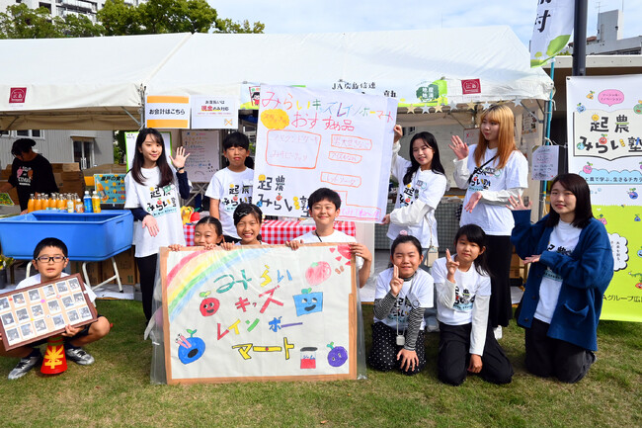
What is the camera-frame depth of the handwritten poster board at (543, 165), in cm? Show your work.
Edge pixels: (545, 145), (545, 180)
Real size across the line of sight ~ 31.4 cm
Size in the image = 180 - 145 = 35 px
Focal length ~ 450 px
Distance = focal length * real size / size in the image = 450 * 31.4 / 35 = 403.7 cm
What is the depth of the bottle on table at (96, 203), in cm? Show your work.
Edge pixels: (95, 190), (97, 212)
Real size across the line of sight ~ 24.8 cm
Size in the image = sqrt((97 - 95)**2 + (212 - 190)**2) = 22 px
Distance = focal length * real size / size in the image = 450 * 24.8 / 22 = 507.3 cm
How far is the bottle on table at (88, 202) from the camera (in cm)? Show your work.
Edge pixels: (86, 190), (88, 212)
Real size across the line of sight ~ 24.9 cm
Size in the image = sqrt((88 - 86)**2 + (212 - 190)**2) = 22 px
Distance = focal length * real size / size in the image = 450 * 24.9 / 22 = 509.3 cm
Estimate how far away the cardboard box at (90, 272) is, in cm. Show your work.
Edge pixels: (67, 270), (101, 270)
Real size across the line of sight ~ 39.3 cm
Size in the image = 101 - 67 = 34 px
Distance = focal length * real size / size in the image = 450 * 39.3 / 34 = 520.1 cm
